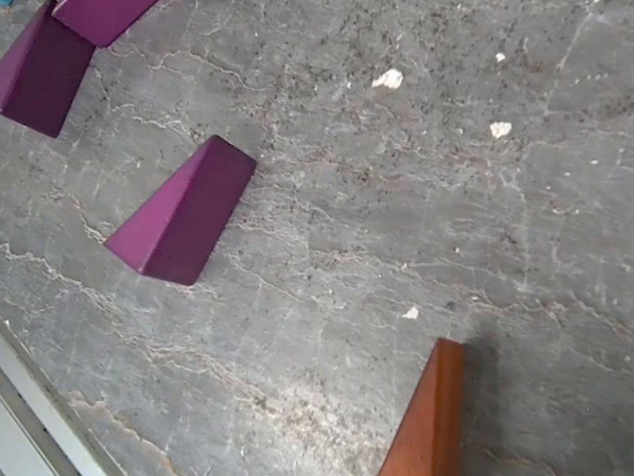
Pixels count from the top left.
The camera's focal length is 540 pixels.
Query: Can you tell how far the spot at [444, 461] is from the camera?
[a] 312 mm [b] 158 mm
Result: b
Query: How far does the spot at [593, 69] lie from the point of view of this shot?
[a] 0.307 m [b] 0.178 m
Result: b
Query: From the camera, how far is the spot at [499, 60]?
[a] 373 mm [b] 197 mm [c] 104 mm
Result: b
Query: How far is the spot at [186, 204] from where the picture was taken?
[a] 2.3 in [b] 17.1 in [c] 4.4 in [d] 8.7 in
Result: d
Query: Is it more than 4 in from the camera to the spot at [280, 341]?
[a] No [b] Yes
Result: b
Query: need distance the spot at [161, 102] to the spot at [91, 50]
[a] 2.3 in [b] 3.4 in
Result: a
